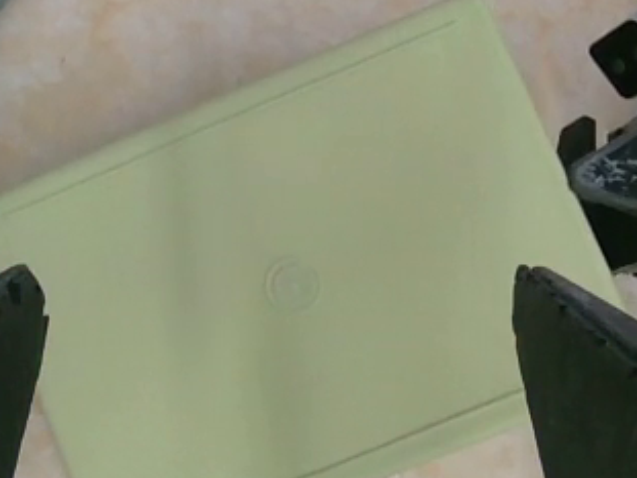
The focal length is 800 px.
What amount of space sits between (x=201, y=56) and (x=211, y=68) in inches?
0.42

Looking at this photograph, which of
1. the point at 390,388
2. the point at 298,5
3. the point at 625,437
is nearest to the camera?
the point at 625,437

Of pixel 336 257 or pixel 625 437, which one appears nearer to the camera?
pixel 625 437

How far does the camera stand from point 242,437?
13.01 inches

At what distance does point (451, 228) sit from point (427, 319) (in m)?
0.039

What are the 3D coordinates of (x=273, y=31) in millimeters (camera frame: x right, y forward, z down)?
(-32, 550, -145)

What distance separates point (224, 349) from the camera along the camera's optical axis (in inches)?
13.18

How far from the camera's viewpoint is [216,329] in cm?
33.6

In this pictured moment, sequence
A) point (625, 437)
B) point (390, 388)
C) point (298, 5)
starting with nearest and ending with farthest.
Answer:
1. point (625, 437)
2. point (390, 388)
3. point (298, 5)

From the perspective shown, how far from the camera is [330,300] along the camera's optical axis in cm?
33.5

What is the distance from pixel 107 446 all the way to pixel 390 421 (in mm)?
117

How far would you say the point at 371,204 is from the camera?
1.106 feet

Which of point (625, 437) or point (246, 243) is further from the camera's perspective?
point (246, 243)

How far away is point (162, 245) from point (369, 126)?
10.1 cm

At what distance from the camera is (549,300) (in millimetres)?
132

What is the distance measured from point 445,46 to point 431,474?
0.308 meters

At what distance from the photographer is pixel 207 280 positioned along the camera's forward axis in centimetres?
33.7

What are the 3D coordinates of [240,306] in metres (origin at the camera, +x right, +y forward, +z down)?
(-0.033, 0.336, 0.028)

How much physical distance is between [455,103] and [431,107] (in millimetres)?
11

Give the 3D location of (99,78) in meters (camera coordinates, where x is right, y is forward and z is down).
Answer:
(-0.139, 0.496, -0.101)

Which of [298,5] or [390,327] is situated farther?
[298,5]

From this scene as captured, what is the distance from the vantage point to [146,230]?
339 millimetres

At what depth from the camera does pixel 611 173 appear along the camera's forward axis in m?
0.365
